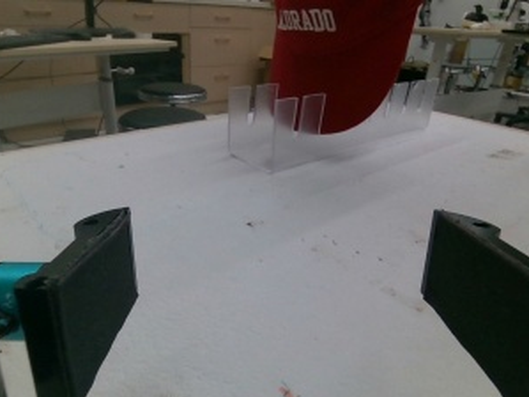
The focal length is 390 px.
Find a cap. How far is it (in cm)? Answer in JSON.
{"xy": [342, 38], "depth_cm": 34.7}
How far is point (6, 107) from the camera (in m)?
1.669
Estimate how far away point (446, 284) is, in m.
0.093
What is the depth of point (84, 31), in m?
1.651
